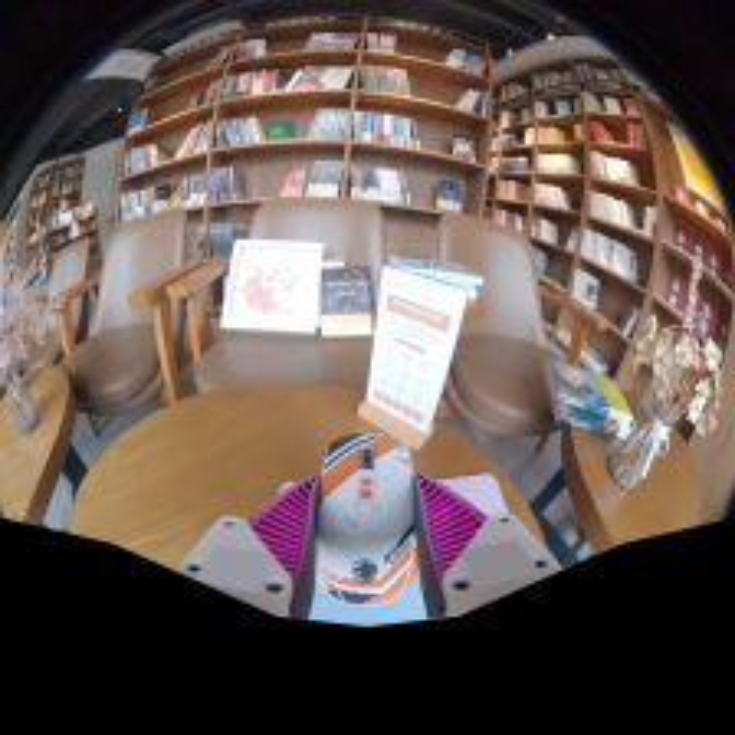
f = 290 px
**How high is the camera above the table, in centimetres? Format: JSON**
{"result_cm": 28.0}

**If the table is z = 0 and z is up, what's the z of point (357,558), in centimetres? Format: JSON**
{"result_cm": 13.4}

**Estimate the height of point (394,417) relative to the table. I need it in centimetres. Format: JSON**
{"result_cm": 1.6}

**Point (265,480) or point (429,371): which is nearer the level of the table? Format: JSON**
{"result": "point (265,480)"}

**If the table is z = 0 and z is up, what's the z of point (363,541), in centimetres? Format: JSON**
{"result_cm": 14.4}

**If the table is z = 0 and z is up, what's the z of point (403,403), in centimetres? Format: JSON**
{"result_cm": 4.4}

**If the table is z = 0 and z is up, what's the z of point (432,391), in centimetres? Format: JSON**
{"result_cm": 8.1}

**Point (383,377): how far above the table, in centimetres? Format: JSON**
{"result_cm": 6.6}

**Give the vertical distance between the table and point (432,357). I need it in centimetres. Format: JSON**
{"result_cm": 12.4}

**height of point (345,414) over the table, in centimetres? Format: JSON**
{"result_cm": 0.0}

